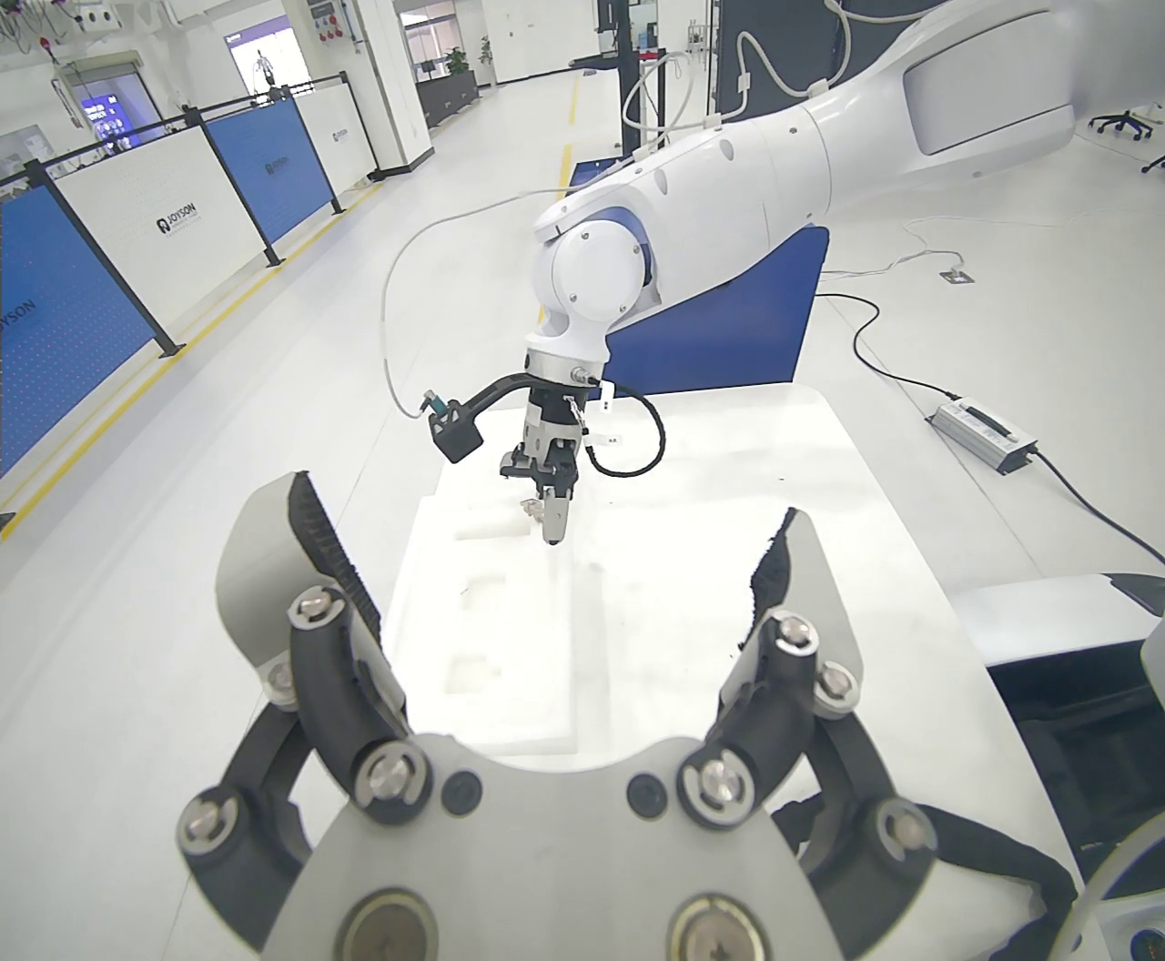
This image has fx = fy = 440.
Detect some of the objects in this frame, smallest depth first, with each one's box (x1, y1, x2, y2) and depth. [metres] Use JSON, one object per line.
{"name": "blue partition panel", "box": [603, 227, 828, 393], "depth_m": 0.696}
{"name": "silver power adapter", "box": [927, 398, 1038, 474], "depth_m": 1.218}
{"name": "white partition panel", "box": [57, 129, 264, 326], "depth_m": 2.781}
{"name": "blue partition panel", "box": [207, 100, 331, 243], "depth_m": 3.697}
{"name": "white partition panel", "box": [296, 83, 376, 195], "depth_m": 4.514}

